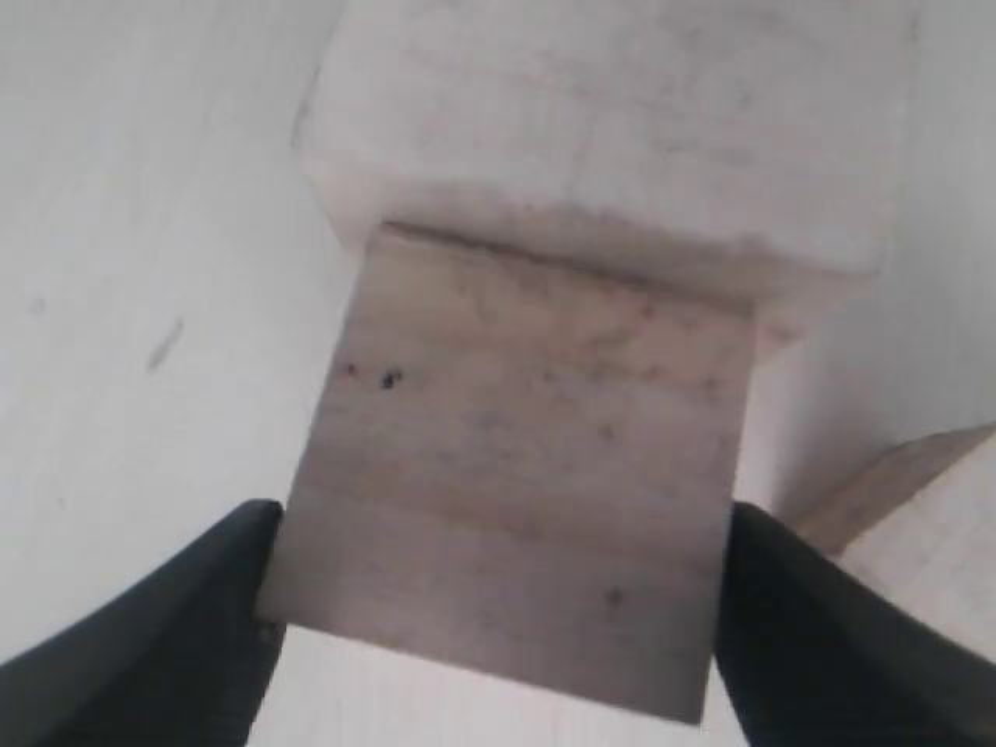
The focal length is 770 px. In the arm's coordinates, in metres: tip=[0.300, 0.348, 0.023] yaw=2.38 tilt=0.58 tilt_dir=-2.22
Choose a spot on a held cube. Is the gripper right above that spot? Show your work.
Held cube: at (529, 452)
Going straight down, the gripper lands at: (492, 545)
Gap right in the image ≈ 0.006 m
Gap up in the image ≈ 0.014 m
Image right, in the arm's axes = (cos(yaw), sin(yaw)) = (cos(2.38), sin(2.38)) = (-0.724, 0.690)
Image up, in the arm's axes = (-sin(yaw), cos(yaw)) = (-0.690, -0.724)
Move = gap right × image right + gap up × image up = 0.006 × (-0.724, 0.690) + 0.014 × (-0.690, -0.724) = (-0.014, -0.006) m
Goal = tip + move = (0.300, 0.348) + (-0.014, -0.006) = (0.286, 0.342) m
Length of the move = √((-0.014)² + (-0.006)²) = 0.015 m
Lined up (within 0.02 m)? 0.015 < 0.02, so yes
